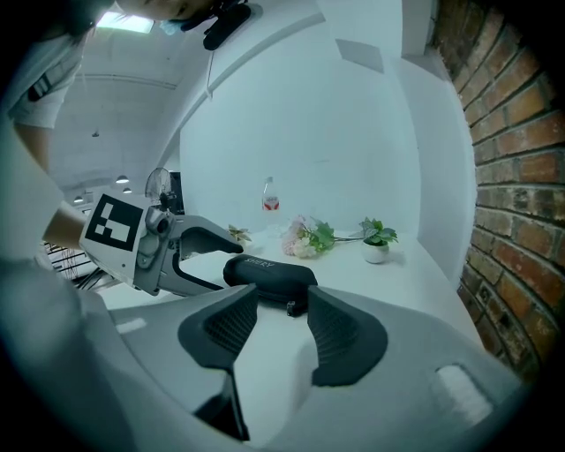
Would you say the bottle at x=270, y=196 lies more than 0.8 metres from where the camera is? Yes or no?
no
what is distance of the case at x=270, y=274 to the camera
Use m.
0.174 metres
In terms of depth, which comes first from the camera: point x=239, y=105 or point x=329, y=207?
point x=329, y=207
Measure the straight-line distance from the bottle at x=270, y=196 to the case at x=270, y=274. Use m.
0.324 metres
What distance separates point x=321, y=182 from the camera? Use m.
0.602 metres
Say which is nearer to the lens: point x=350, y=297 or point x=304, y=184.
point x=350, y=297
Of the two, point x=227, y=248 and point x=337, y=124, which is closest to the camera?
point x=227, y=248
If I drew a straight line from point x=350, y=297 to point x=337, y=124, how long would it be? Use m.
0.684 metres
